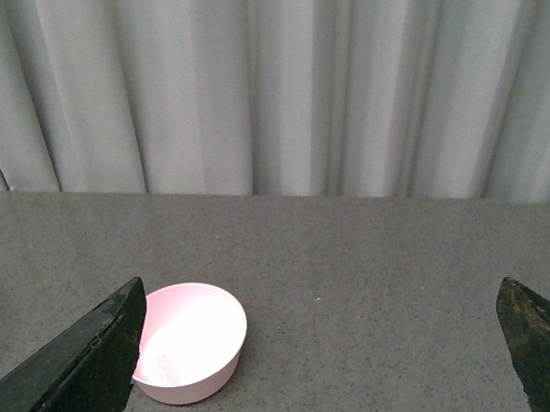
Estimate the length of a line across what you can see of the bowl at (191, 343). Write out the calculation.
Real size: about 12.0 cm
Edges: (180, 404), (202, 283)
Size in pixels = sqrt((202 - 180)^2 + (404 - 283)^2) = 123 px
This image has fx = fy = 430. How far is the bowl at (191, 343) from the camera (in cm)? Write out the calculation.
Distance = focal length * real size / size in pixels = 430 * 12.0 / 123 = 42.0 cm
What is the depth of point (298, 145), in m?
0.664
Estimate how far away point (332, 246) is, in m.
0.583
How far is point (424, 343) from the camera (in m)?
0.440
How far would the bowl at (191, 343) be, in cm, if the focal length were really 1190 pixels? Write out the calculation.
Distance = focal length * real size / size in pixels = 1190 * 12.0 / 123 = 116.1 cm
